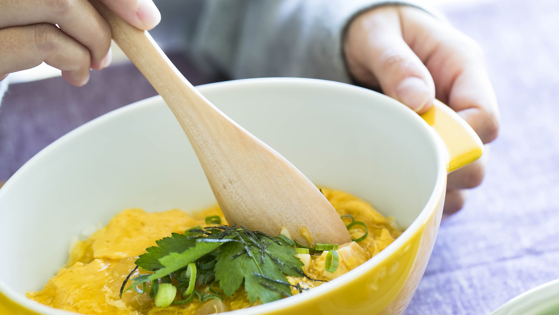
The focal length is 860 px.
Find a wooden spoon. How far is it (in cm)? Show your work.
Position in the image: (233, 153)
Opposite edges: (96, 2), (339, 243)
Span in pixels = sqrt((339 - 96)**2 + (243 - 2)**2) = 342 px
True span ~ 12.6 cm
Distance from the camera = focal length * true span / span in pixels = 860 * 12.6 / 342 = 31.7 cm
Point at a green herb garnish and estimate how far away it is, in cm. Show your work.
Position in the image: (219, 265)
Opposite edges: (131, 271), (338, 259)
Span in pixels = sqrt((338 - 131)**2 + (271 - 259)**2) = 207 px
True span ~ 6.9 cm
Distance from the camera = focal length * true span / span in pixels = 860 * 6.9 / 207 = 28.7 cm
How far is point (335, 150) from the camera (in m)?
0.36
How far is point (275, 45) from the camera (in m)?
0.46
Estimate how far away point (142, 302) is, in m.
0.28
